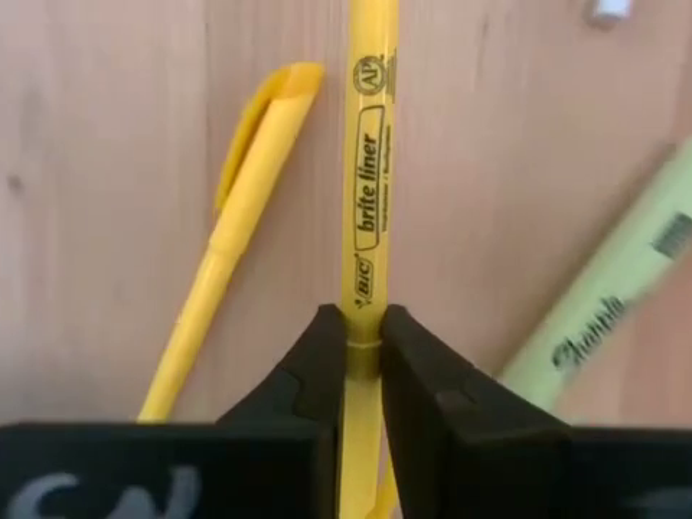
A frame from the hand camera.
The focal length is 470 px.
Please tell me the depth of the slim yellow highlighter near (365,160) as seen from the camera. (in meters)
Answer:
0.092m
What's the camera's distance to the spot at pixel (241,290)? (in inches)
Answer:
6.1in
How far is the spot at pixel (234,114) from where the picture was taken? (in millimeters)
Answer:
145mm
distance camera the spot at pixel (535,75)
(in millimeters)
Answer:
143mm
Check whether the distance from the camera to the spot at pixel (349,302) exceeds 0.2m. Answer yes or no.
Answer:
no
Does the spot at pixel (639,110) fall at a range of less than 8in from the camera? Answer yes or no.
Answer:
yes
